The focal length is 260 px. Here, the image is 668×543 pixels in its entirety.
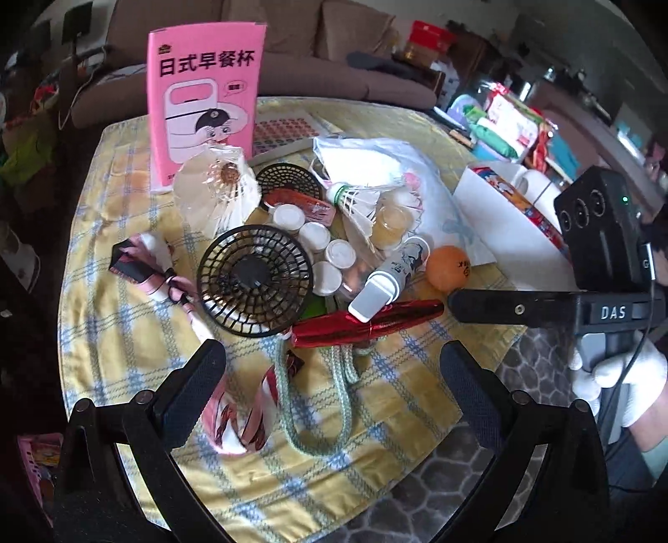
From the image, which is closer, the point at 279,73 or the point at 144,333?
the point at 144,333

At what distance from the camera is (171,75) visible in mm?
128

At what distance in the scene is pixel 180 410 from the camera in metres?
0.066

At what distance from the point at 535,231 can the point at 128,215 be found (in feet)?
1.261

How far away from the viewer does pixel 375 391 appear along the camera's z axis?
14.2 cm

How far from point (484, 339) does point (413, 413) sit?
9.7cm

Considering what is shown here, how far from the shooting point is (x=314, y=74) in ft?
2.776

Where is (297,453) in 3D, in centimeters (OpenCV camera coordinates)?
(-1.8, 9.7, 10.9)

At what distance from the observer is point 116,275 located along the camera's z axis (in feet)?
0.453

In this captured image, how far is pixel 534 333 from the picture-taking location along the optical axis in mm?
211

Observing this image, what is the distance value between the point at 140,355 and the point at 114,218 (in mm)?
129

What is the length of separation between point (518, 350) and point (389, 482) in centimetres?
17.5

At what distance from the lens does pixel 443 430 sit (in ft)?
0.435

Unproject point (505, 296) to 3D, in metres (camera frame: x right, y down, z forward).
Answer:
(0.093, 0.015, 0.115)

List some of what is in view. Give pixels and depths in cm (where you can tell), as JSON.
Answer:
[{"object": "small white-capped jars", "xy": [315, 237], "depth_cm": 15.9}, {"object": "shuttlecocks", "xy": [355, 200], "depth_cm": 20.3}, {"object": "pink box", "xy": [205, 100], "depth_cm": 16.4}, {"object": "green cord", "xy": [346, 411]}, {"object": "black fan", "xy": [254, 280], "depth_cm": 12.6}]

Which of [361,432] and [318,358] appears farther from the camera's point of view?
[318,358]

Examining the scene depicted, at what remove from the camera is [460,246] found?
21.6 centimetres

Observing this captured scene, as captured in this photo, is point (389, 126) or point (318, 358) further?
point (389, 126)
